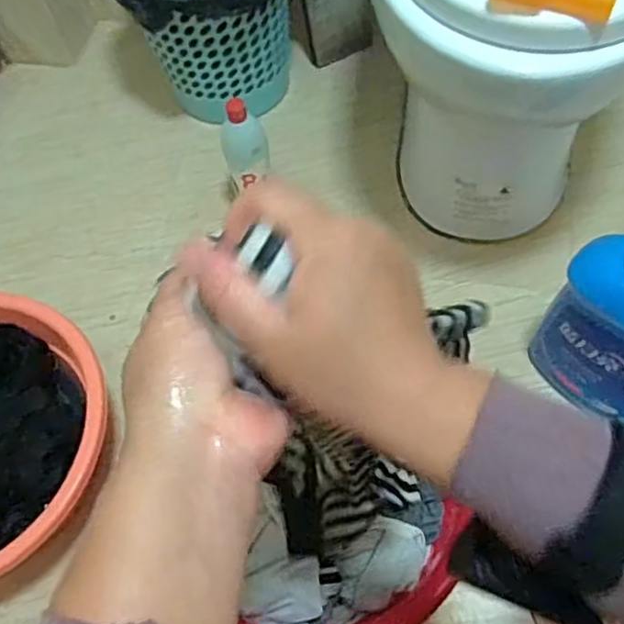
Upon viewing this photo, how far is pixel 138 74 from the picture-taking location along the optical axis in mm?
1133

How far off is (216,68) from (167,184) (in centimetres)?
18.2

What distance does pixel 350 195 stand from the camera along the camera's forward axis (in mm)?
1015

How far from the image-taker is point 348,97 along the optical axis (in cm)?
108.3

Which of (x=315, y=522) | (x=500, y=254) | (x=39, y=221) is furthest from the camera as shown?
(x=39, y=221)

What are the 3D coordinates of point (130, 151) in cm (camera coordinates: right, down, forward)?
(-28.1, -25.0, 106.4)

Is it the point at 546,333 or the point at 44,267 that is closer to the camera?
the point at 546,333

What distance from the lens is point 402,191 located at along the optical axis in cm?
100.5

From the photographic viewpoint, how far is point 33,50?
1.151m

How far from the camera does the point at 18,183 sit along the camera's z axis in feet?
3.507

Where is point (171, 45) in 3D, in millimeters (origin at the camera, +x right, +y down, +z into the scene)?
(-196, -373, 953)

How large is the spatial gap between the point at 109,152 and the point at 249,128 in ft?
1.032

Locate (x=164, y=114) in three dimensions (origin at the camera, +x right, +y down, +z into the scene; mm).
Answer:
(-234, -316, 1088)

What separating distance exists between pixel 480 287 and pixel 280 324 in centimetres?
69.2

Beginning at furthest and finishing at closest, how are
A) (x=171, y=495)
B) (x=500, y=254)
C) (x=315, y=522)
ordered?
(x=500, y=254) > (x=315, y=522) > (x=171, y=495)

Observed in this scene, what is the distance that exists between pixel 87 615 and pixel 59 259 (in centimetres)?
80.0

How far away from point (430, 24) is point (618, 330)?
351 mm

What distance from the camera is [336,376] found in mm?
280

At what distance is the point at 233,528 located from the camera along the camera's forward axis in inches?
10.99

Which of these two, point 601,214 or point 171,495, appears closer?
point 171,495

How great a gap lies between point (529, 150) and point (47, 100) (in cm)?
78.5

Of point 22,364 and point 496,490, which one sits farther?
point 22,364

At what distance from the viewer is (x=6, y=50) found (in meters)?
1.164
